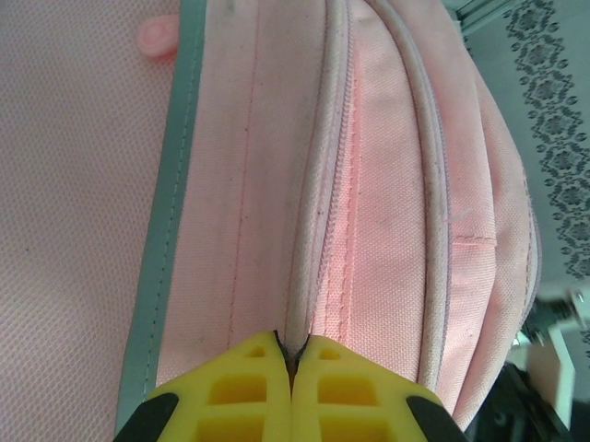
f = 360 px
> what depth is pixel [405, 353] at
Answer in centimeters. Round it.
11
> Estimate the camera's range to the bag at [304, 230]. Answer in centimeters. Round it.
9
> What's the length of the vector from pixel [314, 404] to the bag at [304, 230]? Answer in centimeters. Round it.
4
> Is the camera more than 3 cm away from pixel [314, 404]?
yes
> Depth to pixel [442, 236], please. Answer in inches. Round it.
5
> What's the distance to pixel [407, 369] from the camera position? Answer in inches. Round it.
4
